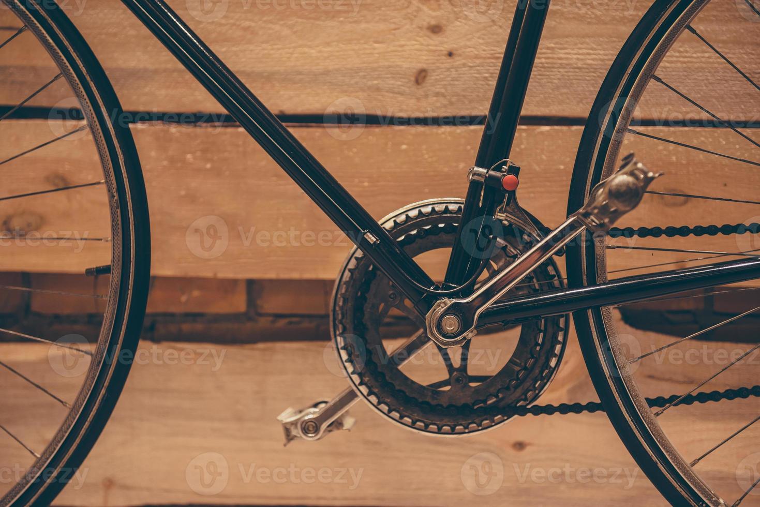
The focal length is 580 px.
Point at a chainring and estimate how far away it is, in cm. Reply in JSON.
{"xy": [459, 388], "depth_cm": 50.8}
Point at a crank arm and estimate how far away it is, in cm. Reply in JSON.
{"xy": [590, 217], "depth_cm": 43.6}
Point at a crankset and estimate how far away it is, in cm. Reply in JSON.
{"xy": [449, 333], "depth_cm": 47.6}
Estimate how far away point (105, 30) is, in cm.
58.7
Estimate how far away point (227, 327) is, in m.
0.628
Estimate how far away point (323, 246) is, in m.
0.600
